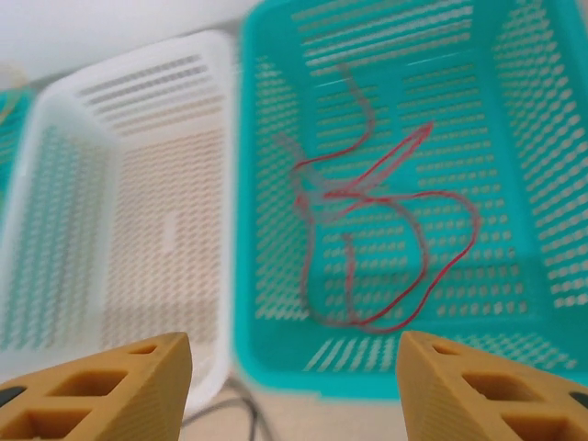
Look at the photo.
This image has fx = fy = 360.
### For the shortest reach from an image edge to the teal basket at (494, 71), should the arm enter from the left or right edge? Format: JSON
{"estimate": "right"}

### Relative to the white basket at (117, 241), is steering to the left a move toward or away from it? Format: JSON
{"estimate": "toward"}

